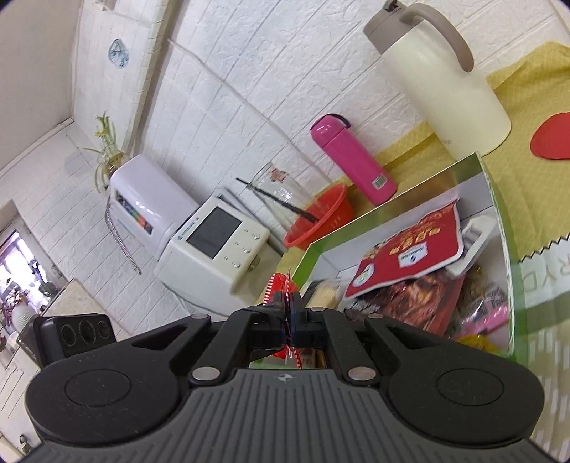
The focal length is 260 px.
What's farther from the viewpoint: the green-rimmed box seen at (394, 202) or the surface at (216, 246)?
the surface at (216, 246)
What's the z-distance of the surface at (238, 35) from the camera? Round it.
around 46 cm
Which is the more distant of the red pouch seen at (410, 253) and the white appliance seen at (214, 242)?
the white appliance
